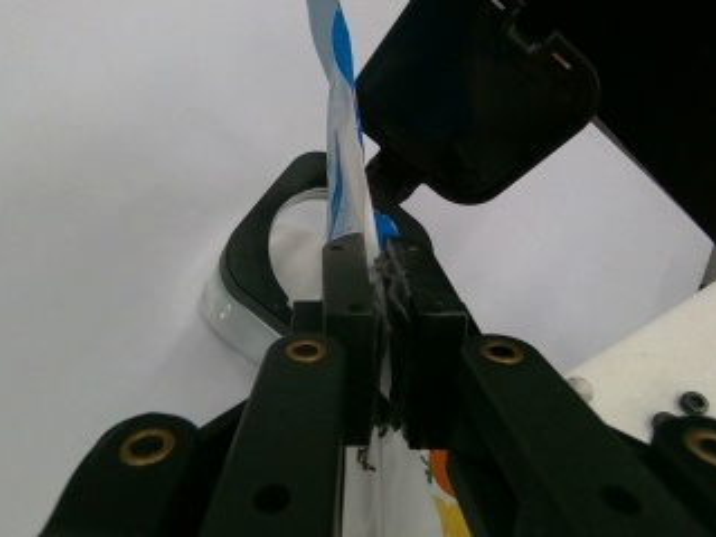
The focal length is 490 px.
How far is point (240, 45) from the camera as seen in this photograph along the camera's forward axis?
0.303m

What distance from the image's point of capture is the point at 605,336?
355mm

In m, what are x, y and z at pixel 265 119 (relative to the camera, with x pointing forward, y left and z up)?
(0.293, 0.057, 0.091)

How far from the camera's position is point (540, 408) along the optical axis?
6.4 cm

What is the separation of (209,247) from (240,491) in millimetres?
218

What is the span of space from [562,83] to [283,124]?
0.177m

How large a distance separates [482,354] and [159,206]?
0.716 feet

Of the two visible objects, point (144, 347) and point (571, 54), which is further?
point (144, 347)

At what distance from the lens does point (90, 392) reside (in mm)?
210

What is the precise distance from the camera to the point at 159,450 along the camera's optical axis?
0.059 meters

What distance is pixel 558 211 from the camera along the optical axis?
14.78 inches

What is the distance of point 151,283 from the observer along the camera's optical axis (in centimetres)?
23.6

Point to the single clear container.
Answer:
(245, 294)

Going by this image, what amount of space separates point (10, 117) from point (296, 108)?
0.514 feet

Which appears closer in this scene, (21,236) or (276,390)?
(276,390)

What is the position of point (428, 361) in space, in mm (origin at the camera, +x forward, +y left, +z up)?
(83, -12, -16)

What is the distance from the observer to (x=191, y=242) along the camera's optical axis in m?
0.251

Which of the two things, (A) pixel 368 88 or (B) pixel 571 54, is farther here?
(A) pixel 368 88
